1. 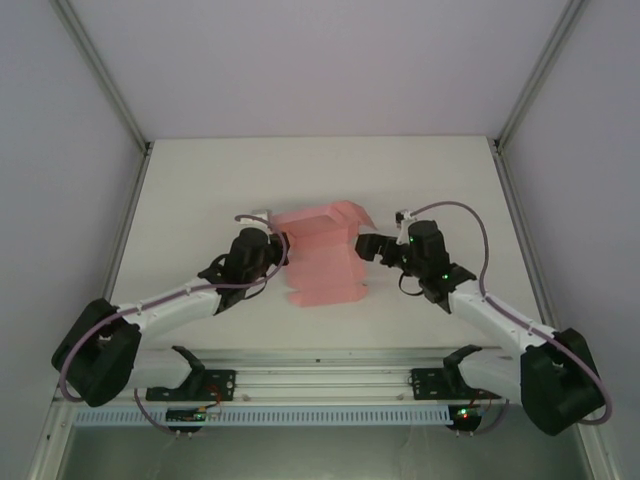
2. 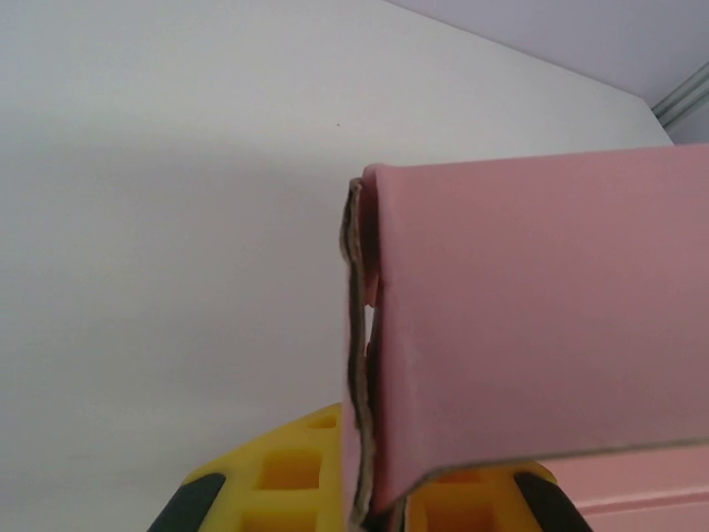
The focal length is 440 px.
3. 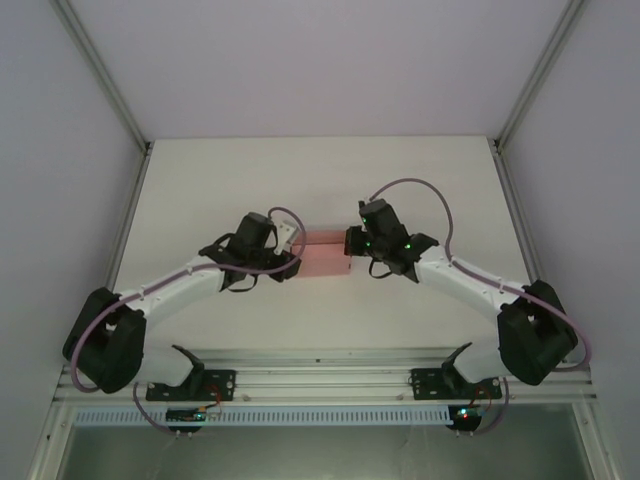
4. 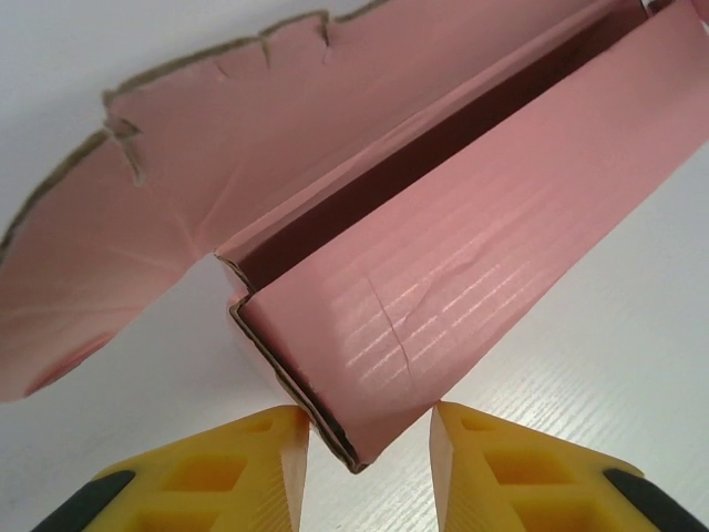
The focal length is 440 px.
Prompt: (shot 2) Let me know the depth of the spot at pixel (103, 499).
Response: About 16.2 cm

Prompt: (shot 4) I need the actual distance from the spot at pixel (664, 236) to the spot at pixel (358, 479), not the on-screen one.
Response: About 20.5 cm

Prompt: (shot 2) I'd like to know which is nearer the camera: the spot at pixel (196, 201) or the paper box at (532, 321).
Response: The paper box at (532, 321)

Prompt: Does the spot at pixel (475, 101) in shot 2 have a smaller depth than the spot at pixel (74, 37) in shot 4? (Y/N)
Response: N

